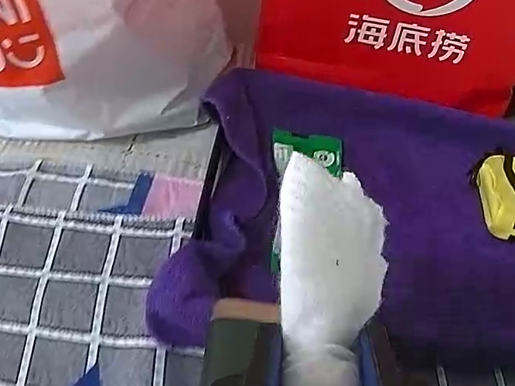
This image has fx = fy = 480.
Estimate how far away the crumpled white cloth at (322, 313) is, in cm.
12.3
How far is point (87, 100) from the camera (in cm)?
29.0
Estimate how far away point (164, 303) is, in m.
0.24
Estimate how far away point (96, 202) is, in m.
0.31
